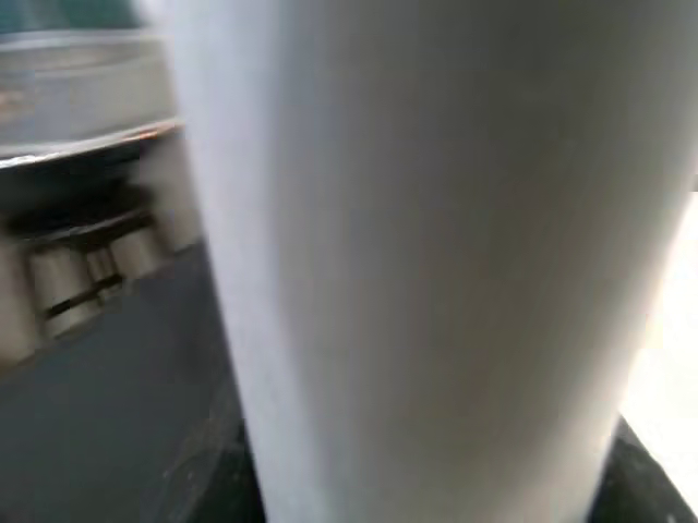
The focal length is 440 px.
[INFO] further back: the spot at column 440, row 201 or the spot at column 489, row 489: The spot at column 489, row 489.
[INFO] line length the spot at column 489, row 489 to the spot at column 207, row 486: 4 centimetres.
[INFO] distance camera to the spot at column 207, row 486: 6 centimetres.
